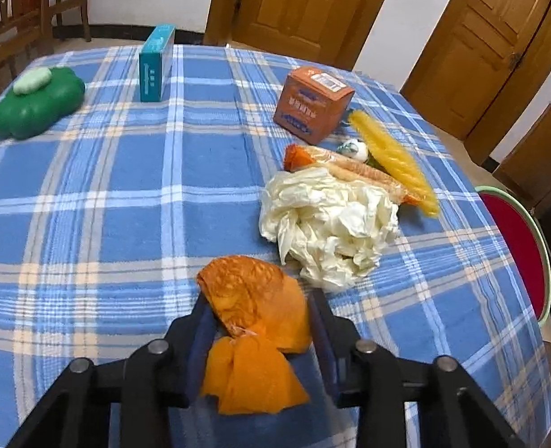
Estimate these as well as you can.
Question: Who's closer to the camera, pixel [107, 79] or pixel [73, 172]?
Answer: Pixel [73, 172] is nearer.

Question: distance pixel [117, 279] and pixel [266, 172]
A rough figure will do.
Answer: Around 0.12 metres.

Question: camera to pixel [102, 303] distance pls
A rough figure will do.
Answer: 0.11 metres from the camera.

